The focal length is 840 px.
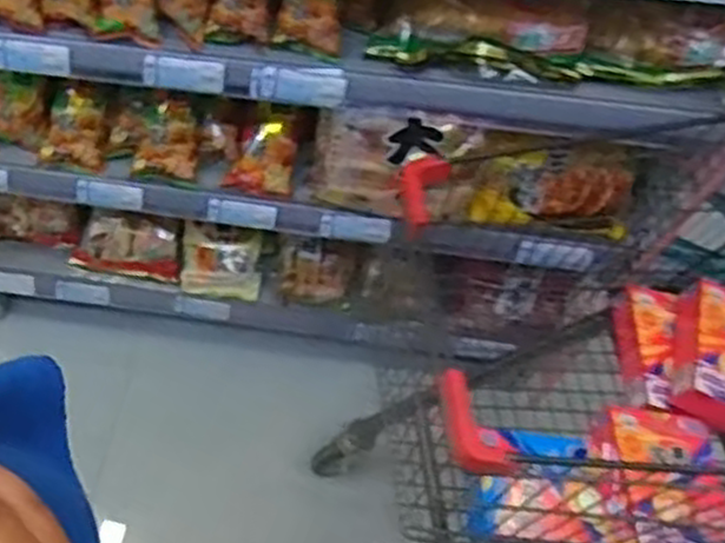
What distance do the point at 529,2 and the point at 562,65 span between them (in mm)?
77

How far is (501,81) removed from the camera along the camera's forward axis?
3.217ft

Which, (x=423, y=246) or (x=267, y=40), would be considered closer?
(x=267, y=40)

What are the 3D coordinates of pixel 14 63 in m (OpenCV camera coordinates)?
(-0.418, -0.252, 0.952)

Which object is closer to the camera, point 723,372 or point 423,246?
point 723,372

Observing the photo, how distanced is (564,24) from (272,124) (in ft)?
1.303

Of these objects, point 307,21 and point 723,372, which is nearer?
point 307,21

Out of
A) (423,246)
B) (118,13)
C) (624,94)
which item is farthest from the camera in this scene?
(423,246)

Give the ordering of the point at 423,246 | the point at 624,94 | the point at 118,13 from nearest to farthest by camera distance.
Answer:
1. the point at 118,13
2. the point at 624,94
3. the point at 423,246

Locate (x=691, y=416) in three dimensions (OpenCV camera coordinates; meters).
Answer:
(0.369, 0.167, 1.089)

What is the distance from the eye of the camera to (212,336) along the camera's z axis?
1.463m

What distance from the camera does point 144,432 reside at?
4.799ft

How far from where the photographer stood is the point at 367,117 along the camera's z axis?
3.293 feet

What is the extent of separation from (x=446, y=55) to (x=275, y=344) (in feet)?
2.177

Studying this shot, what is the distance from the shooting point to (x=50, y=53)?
0.949 metres

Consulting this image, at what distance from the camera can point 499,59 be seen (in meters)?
0.958

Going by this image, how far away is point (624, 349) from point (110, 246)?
32.39 inches

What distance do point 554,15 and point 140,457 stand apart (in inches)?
38.79

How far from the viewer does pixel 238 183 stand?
116.4 cm

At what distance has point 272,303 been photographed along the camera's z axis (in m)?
1.447

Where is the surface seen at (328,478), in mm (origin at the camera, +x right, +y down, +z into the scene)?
(-65, 347, 1447)

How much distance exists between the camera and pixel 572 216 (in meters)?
1.207

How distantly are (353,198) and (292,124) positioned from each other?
0.133 m
